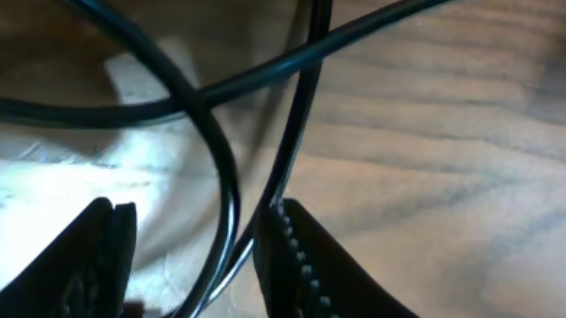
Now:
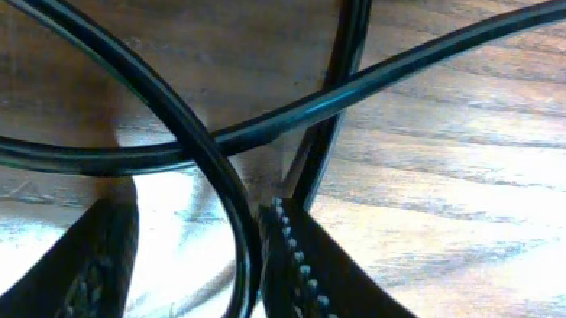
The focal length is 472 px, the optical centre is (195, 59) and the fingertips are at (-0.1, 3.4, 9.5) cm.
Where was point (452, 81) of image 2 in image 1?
[397, 48]
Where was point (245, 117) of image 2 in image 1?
[225, 75]
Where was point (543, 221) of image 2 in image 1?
[482, 170]
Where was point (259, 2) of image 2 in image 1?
out of view
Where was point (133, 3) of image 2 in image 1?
out of view
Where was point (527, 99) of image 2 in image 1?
[462, 62]
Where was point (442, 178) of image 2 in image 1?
[394, 134]
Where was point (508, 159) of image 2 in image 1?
[450, 116]
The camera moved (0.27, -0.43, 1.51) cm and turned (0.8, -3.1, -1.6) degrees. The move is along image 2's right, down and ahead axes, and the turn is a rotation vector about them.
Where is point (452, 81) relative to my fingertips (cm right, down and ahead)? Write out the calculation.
Same point in image 1: (397, 48)
Lens distortion: small
With the camera's turn undone = (397, 48) rotated by (-0.8, 3.1, 1.6) degrees = (428, 61)
Shift in x = 428 - 452 = -24 px
Pixels from centre = 428 - 195 = 233 px
Depth = (focal length · move right - pixels from centre · move ahead) / shift = (472 · 0.27 - 233 · 1.51) / (-24) = (127.44 - 351.83) / (-24) = -224.39 / (-24) = 9.3 cm
Right of the camera = (x - centre x) · depth / focal length = (452 - 195) · 9.3 / 472 = 5.1 cm
Down from the camera = (y - centre y) · depth / focal length = (81 - 59) · 9.3 / 472 = 0.4 cm
Offset = (right, down, depth) - fingertips = (5.1, 0.4, 9.3) - (-0.1, 3.4, 9.5) = (5.2, -3.0, -0.2) cm
Between the fingers? no
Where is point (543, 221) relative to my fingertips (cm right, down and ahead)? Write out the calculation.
Same point in image 1: (482, 170)
Lens distortion: small
With the camera's turn undone = (482, 170) rotated by (-0.8, 3.1, 1.6) degrees = (516, 190)
Shift in y = 190 - 221 = -31 px
Pixels from centre = 190 - 59 = 131 px
Depth = (focal length · move down - pixels from centre · move ahead) / shift = (472 · (-0.43) - 131 · 1.51) / (-31) = (-202.96 - 197.81) / (-31) = -400.77 / (-31) = 12.9 cm
Right of the camera = (x - centre x) · depth / focal length = (543 - 195) · 12.9 / 472 = 9.5 cm
Down from the camera = (y - centre y) · depth / focal length = (221 - 59) · 12.9 / 472 = 4.4 cm
Offset = (right, down, depth) - fingertips = (9.5, 4.4, 12.9) - (-0.1, 3.4, 9.5) = (9.6, 1.0, 3.4) cm
Between the fingers? no
